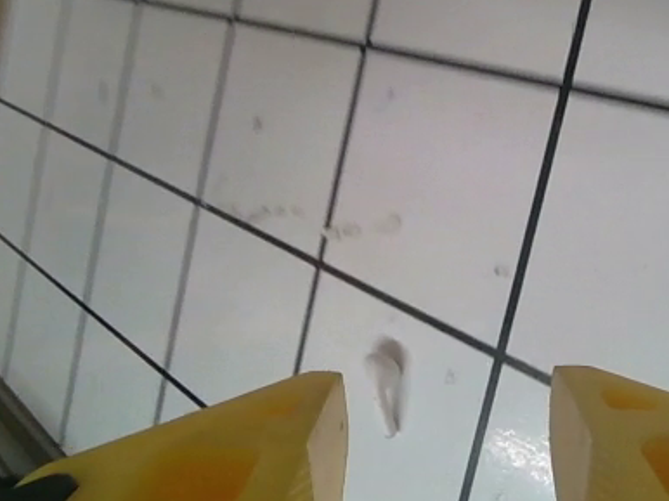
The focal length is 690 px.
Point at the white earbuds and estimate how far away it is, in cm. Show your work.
Pixel: (387, 387)
Edges: (385, 337), (385, 430)
Size in pixels = 430 - 337 = 93 px
Physical size ~ 3.7 cm
Depth = focal length * physical size / size in pixels = 690 * 3.7 / 93 = 27.5 cm
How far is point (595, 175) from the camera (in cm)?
23.1
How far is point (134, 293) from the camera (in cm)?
40.4
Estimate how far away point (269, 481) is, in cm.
6.3
